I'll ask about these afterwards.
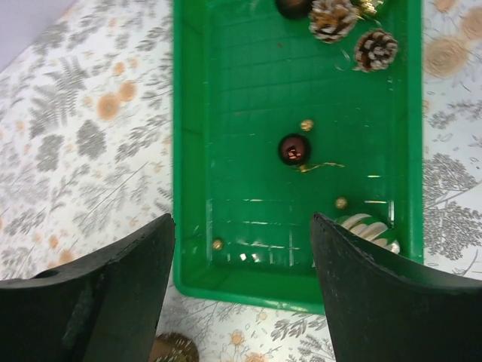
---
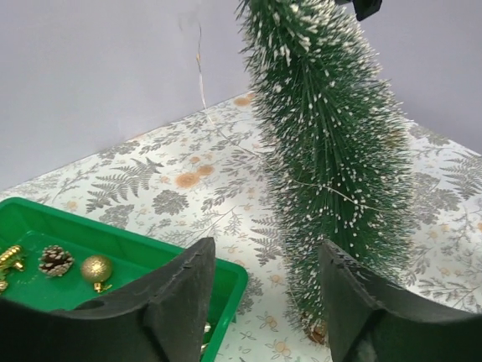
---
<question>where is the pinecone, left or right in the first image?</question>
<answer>right</answer>
